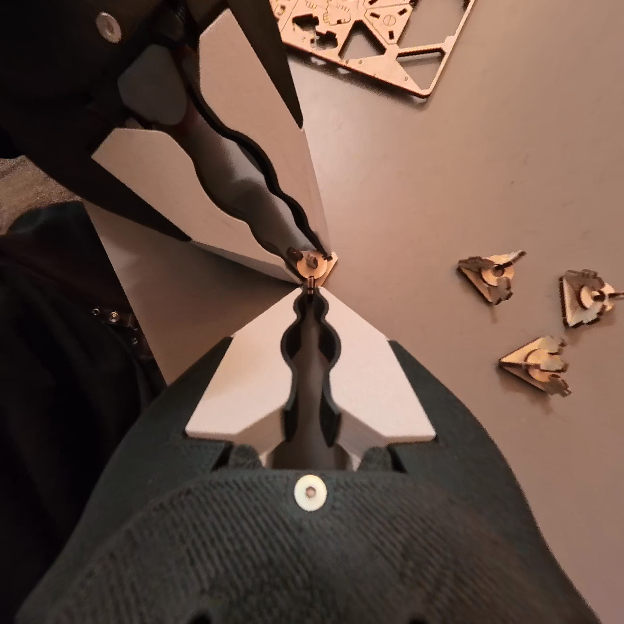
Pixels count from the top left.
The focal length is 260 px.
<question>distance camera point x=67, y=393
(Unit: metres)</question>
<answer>It's 0.190 metres away.</answer>
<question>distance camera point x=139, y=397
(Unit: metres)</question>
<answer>It's 0.235 metres away.</answer>
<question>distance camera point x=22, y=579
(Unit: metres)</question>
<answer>It's 0.142 metres away.</answer>
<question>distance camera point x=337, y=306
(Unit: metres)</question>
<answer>It's 0.113 metres away.</answer>
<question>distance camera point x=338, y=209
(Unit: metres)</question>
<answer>It's 0.164 metres away.</answer>
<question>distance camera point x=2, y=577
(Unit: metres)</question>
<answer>It's 0.133 metres away.</answer>
